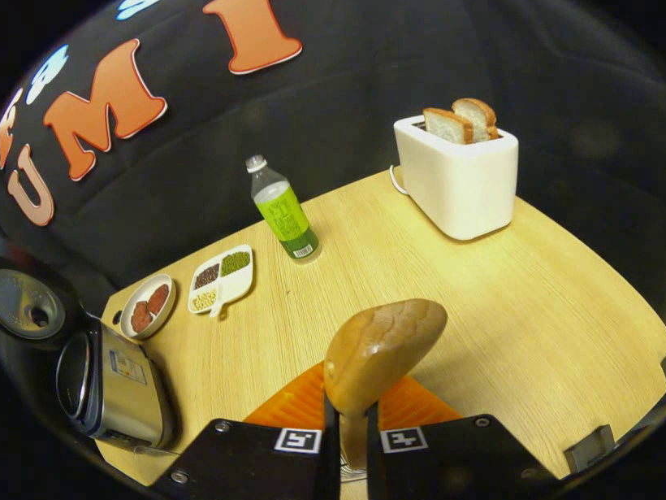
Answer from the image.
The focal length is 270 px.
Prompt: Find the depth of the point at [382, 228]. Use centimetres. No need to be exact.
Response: About 43 centimetres

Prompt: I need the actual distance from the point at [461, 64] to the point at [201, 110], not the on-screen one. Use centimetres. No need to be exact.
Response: About 63 centimetres

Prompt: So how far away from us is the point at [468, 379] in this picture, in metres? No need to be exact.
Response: About 0.21 metres

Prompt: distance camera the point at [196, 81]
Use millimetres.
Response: About 370 millimetres

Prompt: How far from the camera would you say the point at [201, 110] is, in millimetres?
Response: About 420 millimetres

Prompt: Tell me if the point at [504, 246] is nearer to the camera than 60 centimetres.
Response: Yes

